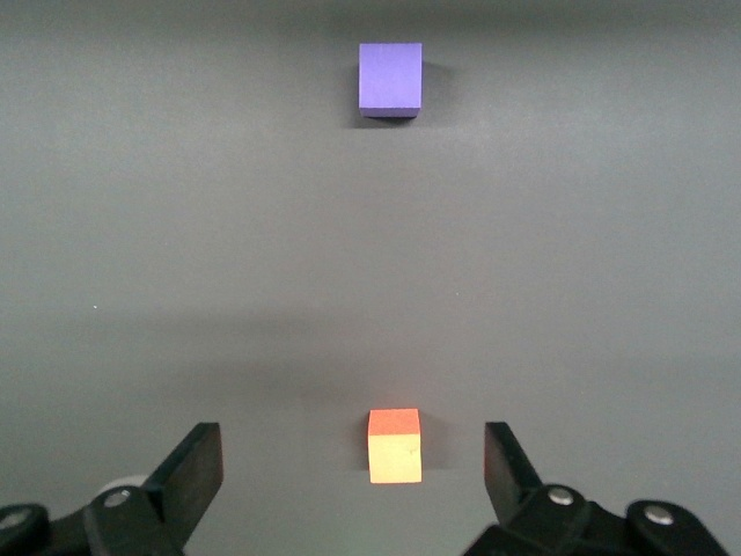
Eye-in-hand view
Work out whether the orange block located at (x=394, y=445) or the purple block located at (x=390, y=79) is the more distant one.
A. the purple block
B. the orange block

B

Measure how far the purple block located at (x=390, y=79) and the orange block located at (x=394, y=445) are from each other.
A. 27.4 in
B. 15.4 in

B

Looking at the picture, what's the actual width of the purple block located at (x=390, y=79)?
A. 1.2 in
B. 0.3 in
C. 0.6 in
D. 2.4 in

D

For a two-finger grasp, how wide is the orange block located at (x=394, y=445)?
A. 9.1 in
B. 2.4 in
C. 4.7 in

B

